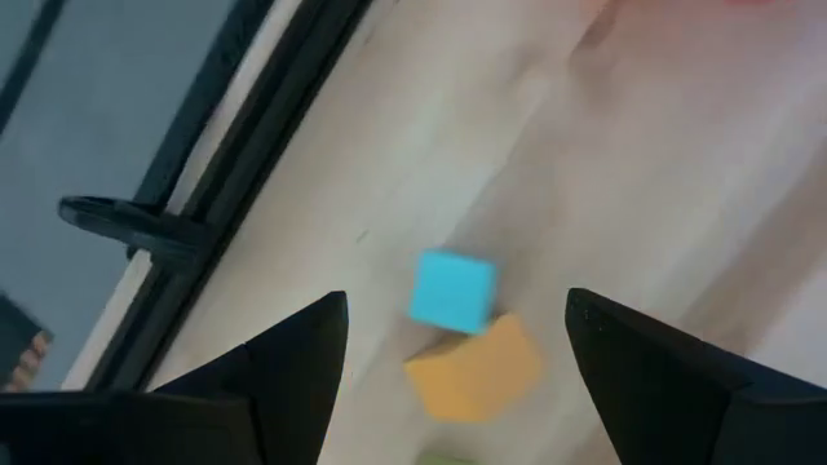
### Along the approach vector, what's the offset from the TCP to the light blue cube, in cm? Number only.
5.7

### I need to point straight at the orange block. How much left/right, how much up/down, in cm? Number only. Positive means right and up.
[1.2, -5.5]

### Hey, is the hand aimed at the light blue cube to within about 1 centimeter? Return a boolean.
False

### What distance is the orange block from the camera at, in cm? Number only.
17.2

